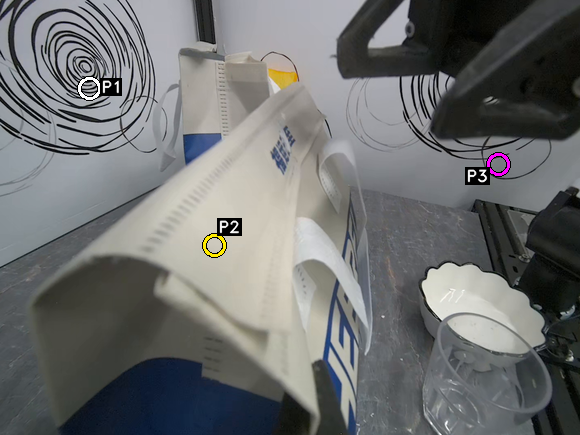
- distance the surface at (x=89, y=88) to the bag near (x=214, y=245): 25.5in
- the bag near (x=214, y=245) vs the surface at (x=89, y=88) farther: the surface at (x=89, y=88)
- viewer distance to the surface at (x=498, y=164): 22.7in
